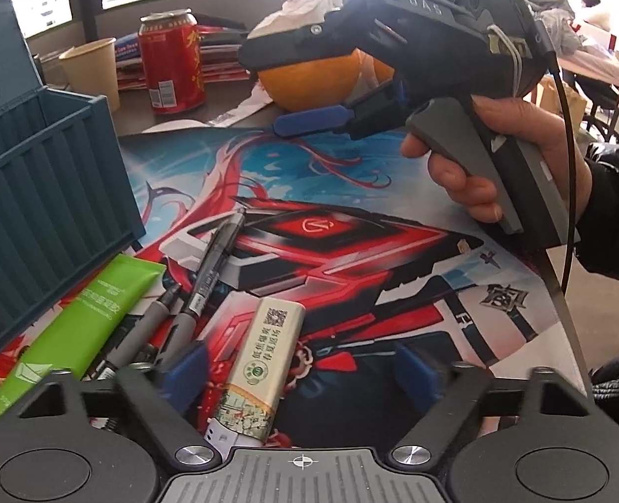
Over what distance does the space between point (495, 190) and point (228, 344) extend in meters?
0.169

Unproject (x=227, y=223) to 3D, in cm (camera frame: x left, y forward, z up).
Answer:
(4.9, 21.8, 1.7)

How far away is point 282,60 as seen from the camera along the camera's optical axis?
6.03 inches

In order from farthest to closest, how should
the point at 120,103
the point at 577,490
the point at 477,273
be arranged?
the point at 120,103, the point at 477,273, the point at 577,490

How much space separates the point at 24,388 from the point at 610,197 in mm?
376

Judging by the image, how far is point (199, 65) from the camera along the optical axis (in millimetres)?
359

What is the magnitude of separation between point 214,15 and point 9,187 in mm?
522

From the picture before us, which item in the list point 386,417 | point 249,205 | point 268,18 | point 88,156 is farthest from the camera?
point 268,18

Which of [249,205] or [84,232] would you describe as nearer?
[84,232]

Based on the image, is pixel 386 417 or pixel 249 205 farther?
pixel 249 205

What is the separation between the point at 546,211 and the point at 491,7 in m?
0.131

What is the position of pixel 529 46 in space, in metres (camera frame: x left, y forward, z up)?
(-0.129, 0.165, 0.120)

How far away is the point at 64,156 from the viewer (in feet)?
0.512

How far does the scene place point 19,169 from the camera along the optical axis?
135 millimetres

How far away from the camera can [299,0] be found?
0.939 ft

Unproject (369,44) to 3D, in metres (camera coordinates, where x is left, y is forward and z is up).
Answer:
(-0.028, 0.154, 0.098)

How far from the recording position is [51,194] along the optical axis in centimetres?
15.8

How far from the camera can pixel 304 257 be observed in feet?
0.698

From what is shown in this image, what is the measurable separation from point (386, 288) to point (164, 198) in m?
0.171

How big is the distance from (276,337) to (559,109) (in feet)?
9.043

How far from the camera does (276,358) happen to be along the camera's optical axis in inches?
5.87

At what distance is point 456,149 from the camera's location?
0.196 meters

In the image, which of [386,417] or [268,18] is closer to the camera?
[386,417]
